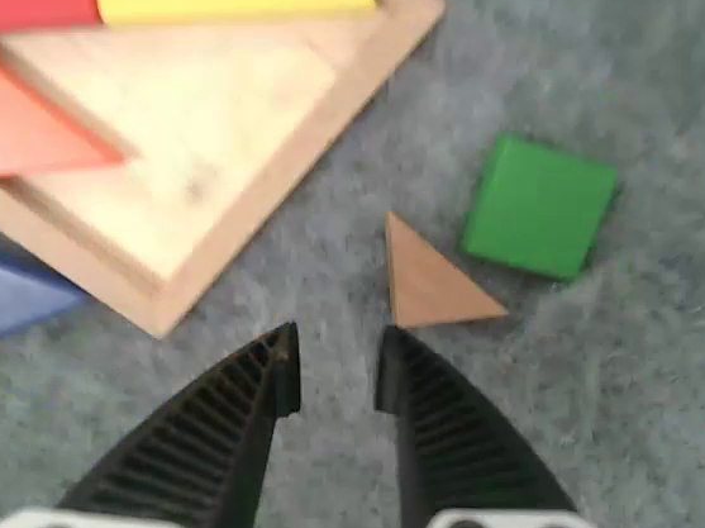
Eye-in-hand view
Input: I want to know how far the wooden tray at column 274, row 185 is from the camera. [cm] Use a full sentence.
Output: The z-distance from the camera to the wooden tray at column 274, row 185 is 16.1 cm.
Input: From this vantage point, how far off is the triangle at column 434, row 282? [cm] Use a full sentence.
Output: The triangle at column 434, row 282 has a depth from the camera of 17.2 cm.
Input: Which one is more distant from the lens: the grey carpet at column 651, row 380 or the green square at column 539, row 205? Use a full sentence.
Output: In this photo, of the grey carpet at column 651, row 380 and the green square at column 539, row 205, the more distant one is the grey carpet.
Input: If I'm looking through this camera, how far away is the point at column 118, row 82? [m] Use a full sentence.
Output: The distance between the lens and the point at column 118, row 82 is 0.151 m.
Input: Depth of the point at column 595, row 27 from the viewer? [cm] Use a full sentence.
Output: From the viewpoint of this photo, the point at column 595, row 27 is 16.3 cm away.
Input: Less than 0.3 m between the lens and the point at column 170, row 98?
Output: yes
